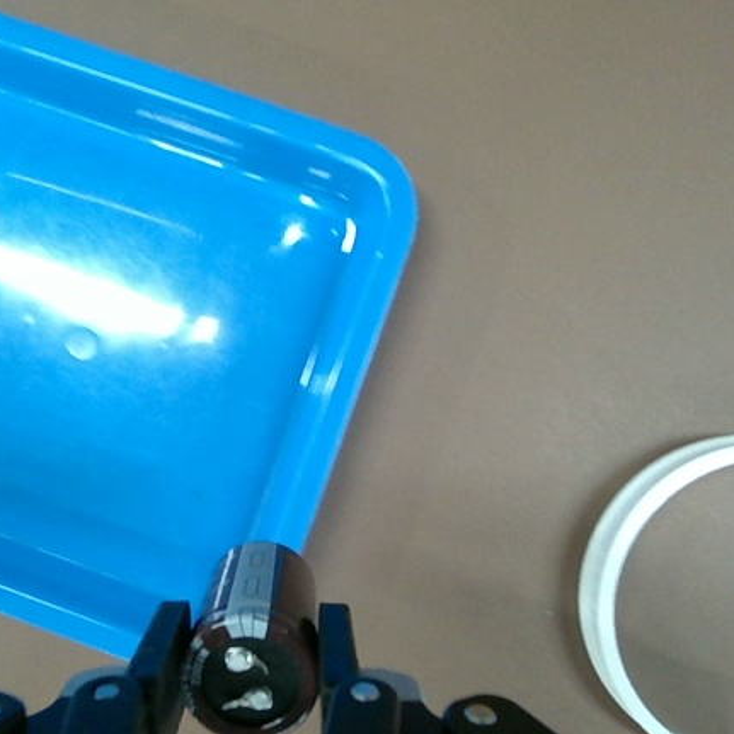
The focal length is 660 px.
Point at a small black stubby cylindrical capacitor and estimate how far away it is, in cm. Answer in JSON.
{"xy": [251, 644], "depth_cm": 13.5}
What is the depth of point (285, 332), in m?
0.332
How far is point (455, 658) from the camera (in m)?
0.335
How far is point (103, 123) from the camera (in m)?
0.332
